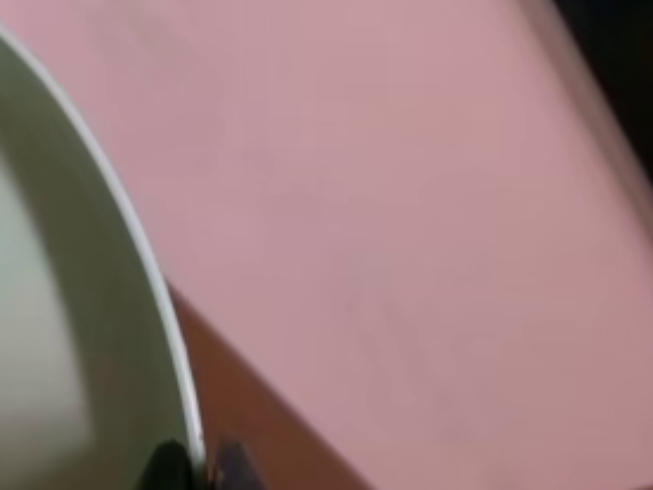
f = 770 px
[INFO] point 445,292 depth (from camera): 0.684 metres
[INFO] point 372,79/point 348,479 farther from lens: point 348,479
[INFO] point 545,486 range from camera: 0.848 metres
[INFO] real distance point 348,479 to point 100,48: 0.542 metres
[INFO] distance camera to point 325,308: 0.687 metres
[INFO] measured depth of point 100,48: 0.520 metres
